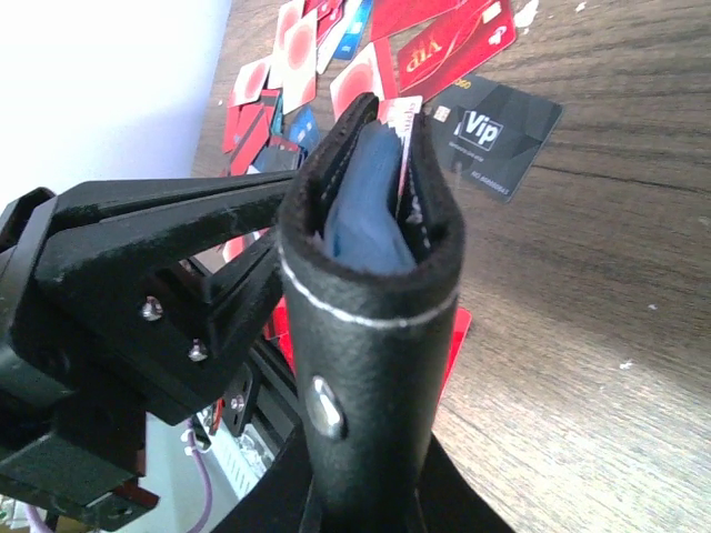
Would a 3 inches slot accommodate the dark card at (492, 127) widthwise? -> yes
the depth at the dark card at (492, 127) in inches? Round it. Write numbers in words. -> nine inches
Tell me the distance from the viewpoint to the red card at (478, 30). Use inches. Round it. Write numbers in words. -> ten inches
